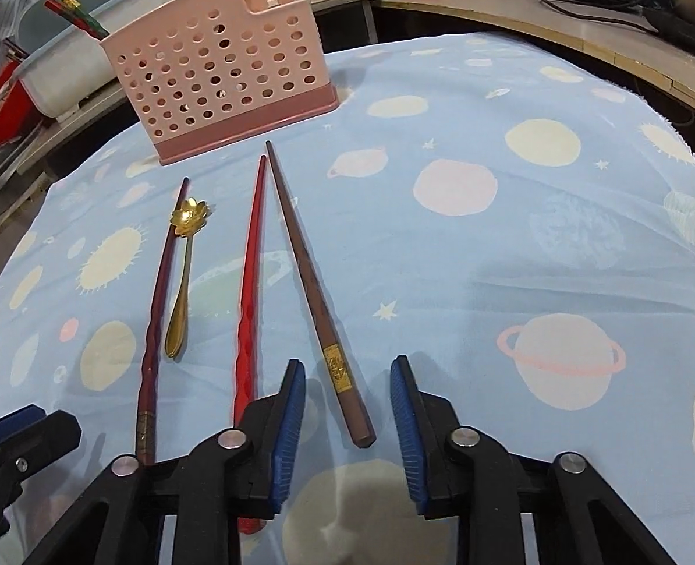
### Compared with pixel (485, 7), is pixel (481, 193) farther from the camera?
no

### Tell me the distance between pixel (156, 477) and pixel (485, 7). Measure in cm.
62.0 cm

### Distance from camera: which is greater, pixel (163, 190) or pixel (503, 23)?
pixel (503, 23)

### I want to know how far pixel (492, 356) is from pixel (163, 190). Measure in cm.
27.5 cm

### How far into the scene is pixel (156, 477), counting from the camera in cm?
6.9 cm

